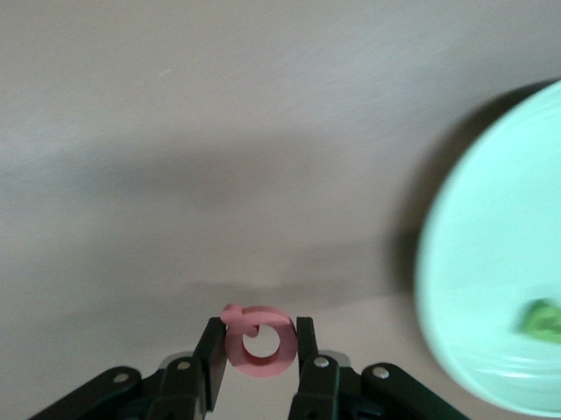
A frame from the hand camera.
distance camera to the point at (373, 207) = 19 cm
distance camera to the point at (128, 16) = 17 cm
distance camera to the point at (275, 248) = 20 cm
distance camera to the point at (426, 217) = 19 cm
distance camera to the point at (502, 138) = 18 cm
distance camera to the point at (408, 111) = 18 cm
